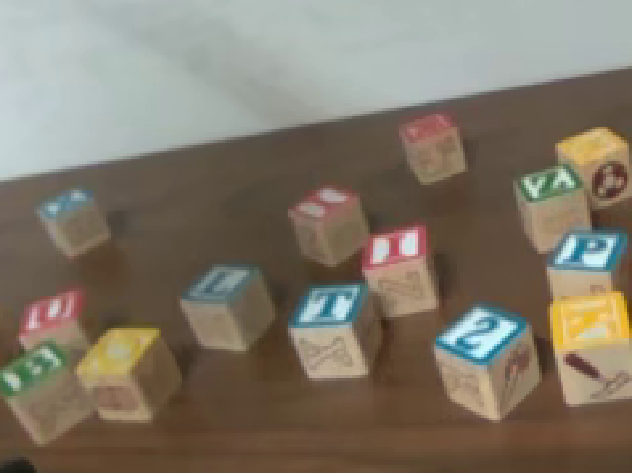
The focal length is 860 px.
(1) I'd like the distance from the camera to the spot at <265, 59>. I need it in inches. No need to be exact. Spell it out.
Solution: twenty-five inches
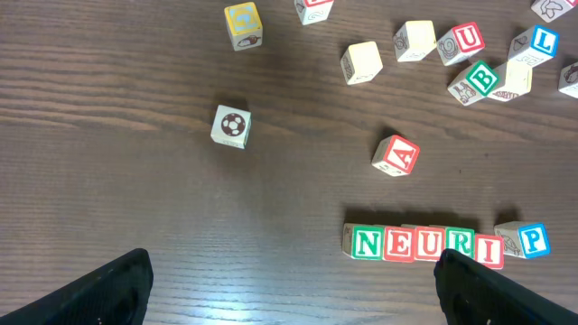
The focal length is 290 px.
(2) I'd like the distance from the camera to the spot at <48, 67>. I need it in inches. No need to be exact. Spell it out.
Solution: eleven inches
